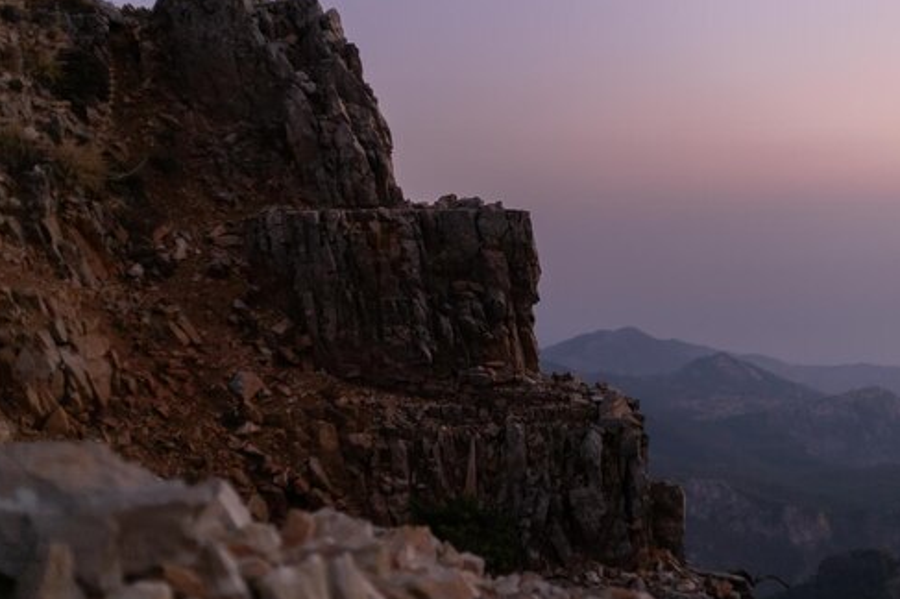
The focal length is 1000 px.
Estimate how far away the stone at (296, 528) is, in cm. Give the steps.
Endpoints: (298, 510), (298, 546)
Physical size ≈ 24.9 cm
Apparent size = 546 - 510 = 36 px
Distance from the camera = focal length · physical size / apparent size = 1000 · 24.9 / 36 = 691.7 cm
